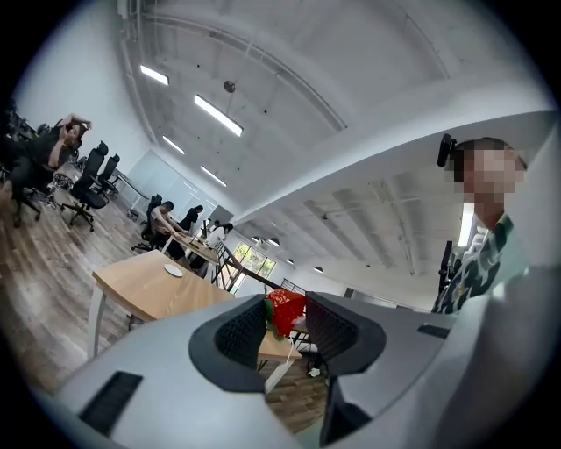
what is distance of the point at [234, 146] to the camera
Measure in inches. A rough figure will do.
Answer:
Around 147 inches
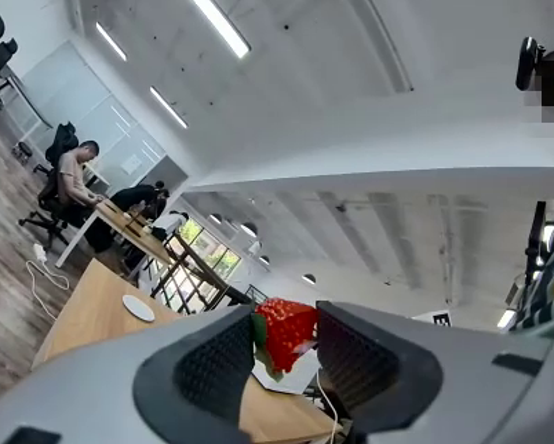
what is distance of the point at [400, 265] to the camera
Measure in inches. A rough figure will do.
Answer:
Around 190 inches
